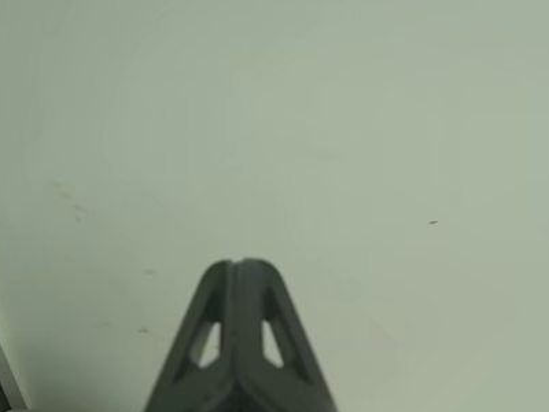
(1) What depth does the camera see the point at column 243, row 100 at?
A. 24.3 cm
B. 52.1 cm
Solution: B
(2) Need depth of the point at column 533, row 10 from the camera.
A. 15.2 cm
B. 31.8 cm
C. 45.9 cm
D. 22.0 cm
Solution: C
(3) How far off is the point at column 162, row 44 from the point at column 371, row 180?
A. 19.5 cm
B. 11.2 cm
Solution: A
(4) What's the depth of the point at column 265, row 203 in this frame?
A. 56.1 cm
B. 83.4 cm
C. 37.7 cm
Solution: A
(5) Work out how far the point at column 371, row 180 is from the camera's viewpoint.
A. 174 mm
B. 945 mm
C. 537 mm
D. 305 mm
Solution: C
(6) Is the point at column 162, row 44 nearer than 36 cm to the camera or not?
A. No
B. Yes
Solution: A
